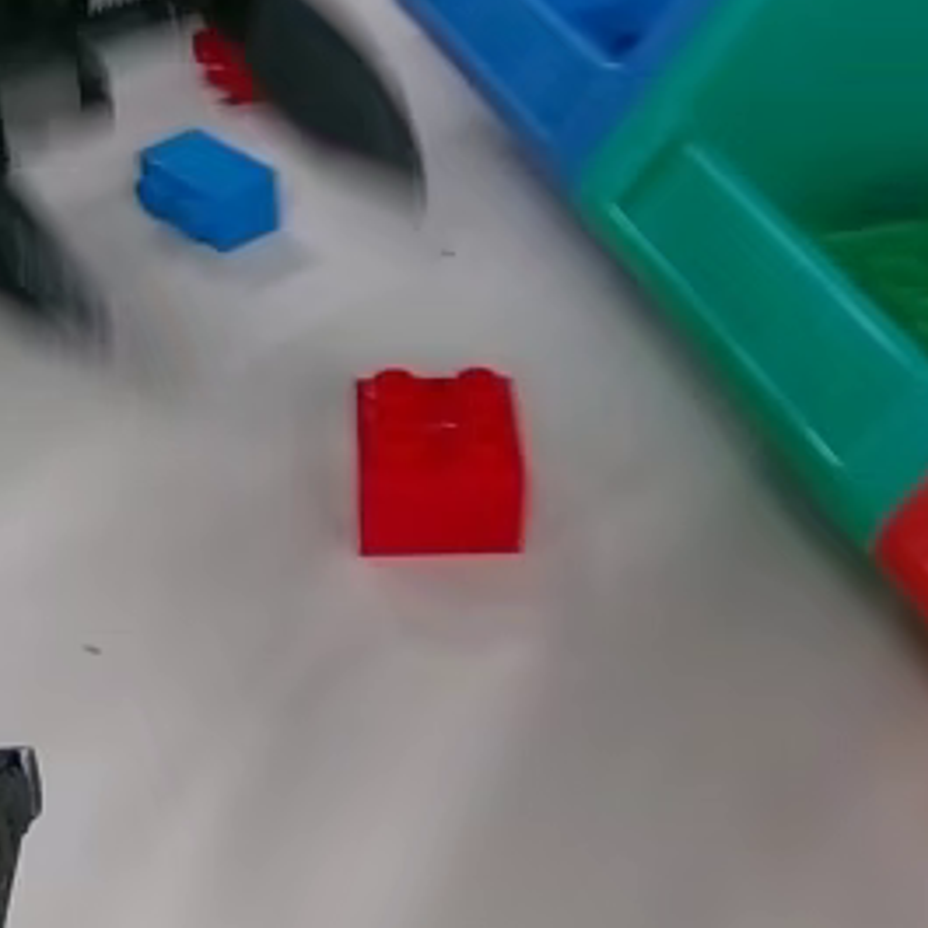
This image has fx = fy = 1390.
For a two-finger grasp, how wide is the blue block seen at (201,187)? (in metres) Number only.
0.024
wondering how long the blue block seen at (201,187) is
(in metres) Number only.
0.036
